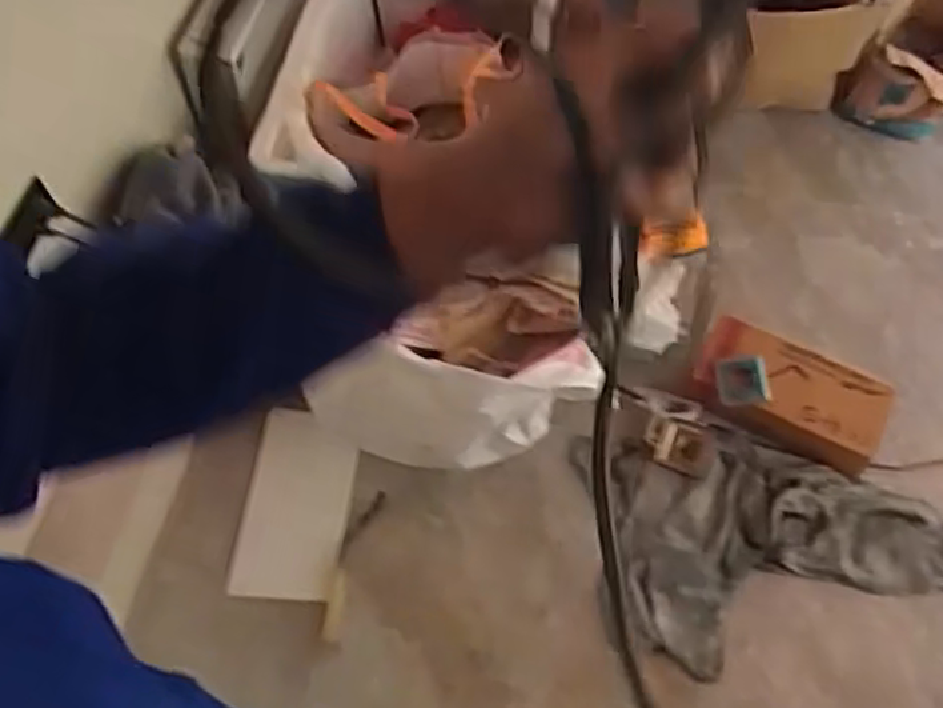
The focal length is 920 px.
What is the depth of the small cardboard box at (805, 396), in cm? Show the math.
Edge pixels: (700, 353), (882, 434)
Actual size ≈ 37.1 cm
Size in the image = √((882 - 700)² + (434 - 353)²) = 199 px
Depth = focal length × actual size / size in the image = 920 × 37.1 / 199 = 171.5 cm
